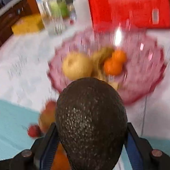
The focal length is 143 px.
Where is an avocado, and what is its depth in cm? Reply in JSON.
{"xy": [91, 128], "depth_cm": 8.4}
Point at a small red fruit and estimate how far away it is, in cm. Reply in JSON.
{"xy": [34, 131], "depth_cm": 28.2}
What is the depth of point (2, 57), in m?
0.55
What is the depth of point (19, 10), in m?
1.36
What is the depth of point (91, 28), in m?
0.40
